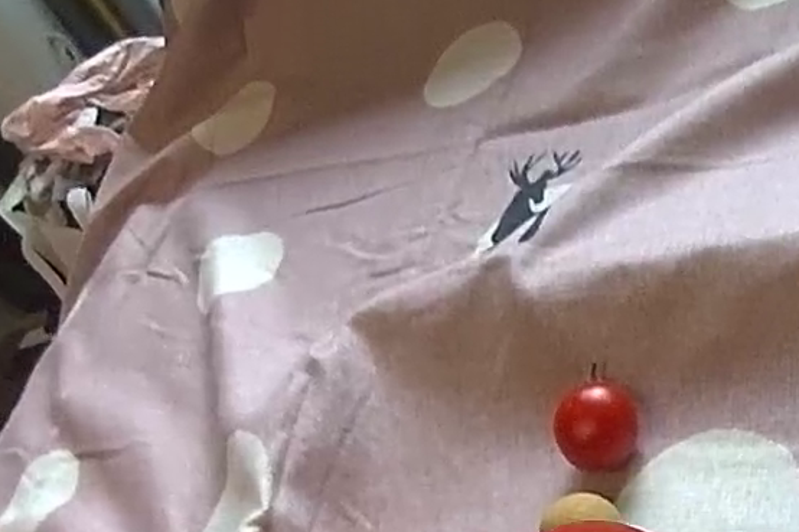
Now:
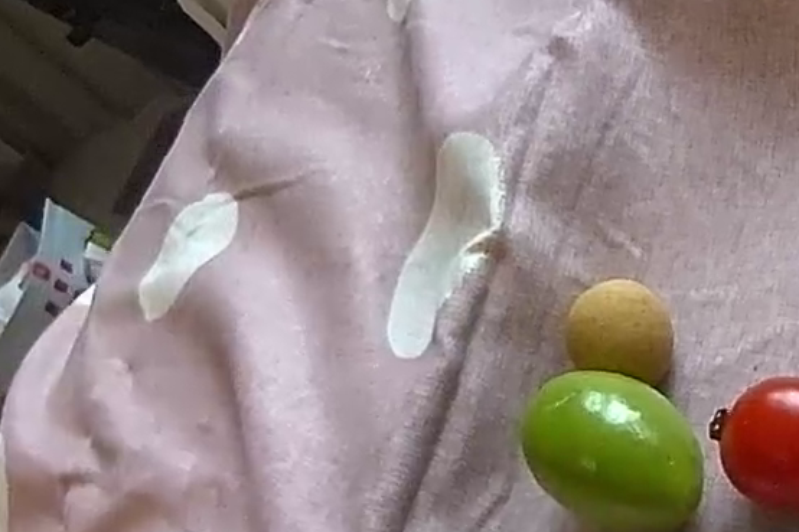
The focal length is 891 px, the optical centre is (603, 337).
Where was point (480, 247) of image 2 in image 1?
[254, 522]
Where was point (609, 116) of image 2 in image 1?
[348, 422]
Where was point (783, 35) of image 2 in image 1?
[472, 359]
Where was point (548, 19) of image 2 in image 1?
[314, 329]
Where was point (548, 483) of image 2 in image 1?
out of view
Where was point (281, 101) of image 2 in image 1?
[111, 375]
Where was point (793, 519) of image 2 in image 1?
out of view
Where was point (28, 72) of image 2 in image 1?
out of view
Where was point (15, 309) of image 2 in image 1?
out of view
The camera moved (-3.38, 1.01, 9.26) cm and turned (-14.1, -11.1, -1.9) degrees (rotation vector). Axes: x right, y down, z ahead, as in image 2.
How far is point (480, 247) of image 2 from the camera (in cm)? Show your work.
In image 1: (254, 522)
Lens distortion: too large to triangulate
Depth ≈ 23.1 cm
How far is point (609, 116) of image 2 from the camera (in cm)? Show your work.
In image 1: (348, 422)
Lens distortion: too large to triangulate
Depth ≈ 24.8 cm
